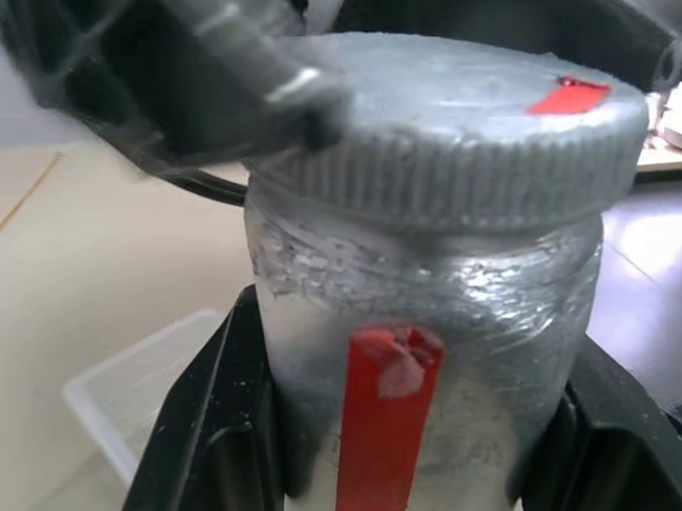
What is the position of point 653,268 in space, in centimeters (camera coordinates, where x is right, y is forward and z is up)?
(26.9, 42.3, -1.1)

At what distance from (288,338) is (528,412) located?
30 mm

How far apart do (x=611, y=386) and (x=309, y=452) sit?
0.041m

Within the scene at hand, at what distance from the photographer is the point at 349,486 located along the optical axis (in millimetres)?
64

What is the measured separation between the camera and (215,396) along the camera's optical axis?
0.201 feet

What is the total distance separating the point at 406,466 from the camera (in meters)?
0.060

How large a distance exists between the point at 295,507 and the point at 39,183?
551 millimetres

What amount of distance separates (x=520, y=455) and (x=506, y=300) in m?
0.024

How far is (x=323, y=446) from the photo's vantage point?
2.47 inches

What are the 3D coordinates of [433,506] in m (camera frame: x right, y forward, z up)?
(0.012, 0.064, -0.033)

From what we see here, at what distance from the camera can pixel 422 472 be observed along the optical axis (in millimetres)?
61

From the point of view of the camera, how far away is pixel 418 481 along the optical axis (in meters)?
0.061

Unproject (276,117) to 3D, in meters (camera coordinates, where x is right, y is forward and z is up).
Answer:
(-0.007, 0.056, 0.016)

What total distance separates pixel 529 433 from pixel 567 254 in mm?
24

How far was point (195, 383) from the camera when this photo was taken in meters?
0.064

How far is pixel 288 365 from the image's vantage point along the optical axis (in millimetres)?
61

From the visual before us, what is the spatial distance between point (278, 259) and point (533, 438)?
40 millimetres

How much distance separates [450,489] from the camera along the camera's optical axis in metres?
0.063
